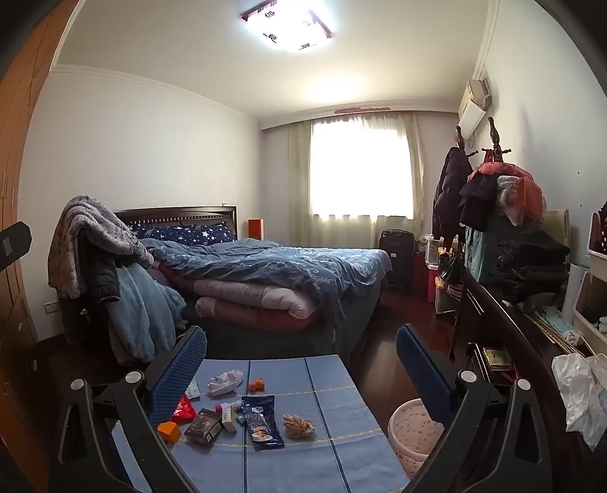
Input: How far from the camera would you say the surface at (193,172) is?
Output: 2.52 metres.
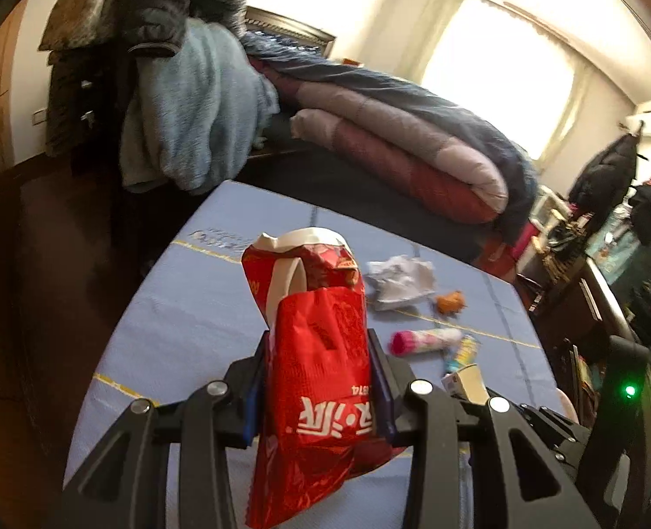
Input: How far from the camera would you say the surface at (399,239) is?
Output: 0.41 metres.
